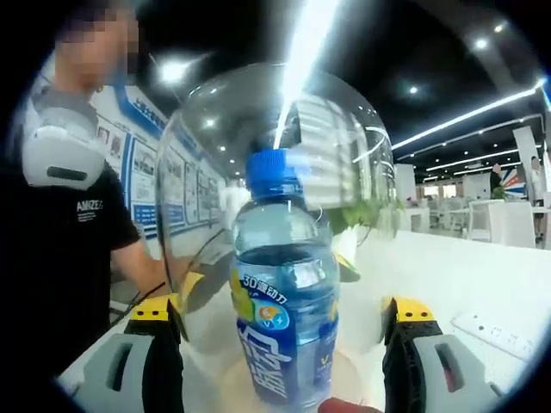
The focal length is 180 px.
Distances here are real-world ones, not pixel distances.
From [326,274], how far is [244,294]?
0.044 m

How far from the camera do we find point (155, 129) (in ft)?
6.273

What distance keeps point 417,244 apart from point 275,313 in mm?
837

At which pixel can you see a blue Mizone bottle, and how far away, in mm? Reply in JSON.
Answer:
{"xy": [284, 318], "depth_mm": 77}

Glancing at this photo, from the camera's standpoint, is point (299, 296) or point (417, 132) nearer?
point (299, 296)

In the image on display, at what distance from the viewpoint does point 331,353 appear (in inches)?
3.77

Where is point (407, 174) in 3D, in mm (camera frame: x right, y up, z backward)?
(3882, 1177, -4656)

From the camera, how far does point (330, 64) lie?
180.5cm

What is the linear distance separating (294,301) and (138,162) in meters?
2.382

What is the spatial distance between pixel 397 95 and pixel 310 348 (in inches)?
133.25

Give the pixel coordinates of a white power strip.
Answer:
[499, 331]

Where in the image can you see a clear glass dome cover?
[343,138]

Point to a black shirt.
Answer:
(60, 258)

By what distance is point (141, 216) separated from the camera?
1.664m

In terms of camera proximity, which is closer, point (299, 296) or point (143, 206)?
point (299, 296)

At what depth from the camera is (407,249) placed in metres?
0.597

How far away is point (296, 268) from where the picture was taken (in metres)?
0.082

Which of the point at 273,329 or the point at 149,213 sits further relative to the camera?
the point at 149,213

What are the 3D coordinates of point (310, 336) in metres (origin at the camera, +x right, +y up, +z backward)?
(0.014, -0.067, -0.080)

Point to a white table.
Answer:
(448,275)

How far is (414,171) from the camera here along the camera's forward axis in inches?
178.91

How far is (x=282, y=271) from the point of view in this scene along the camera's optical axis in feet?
0.265
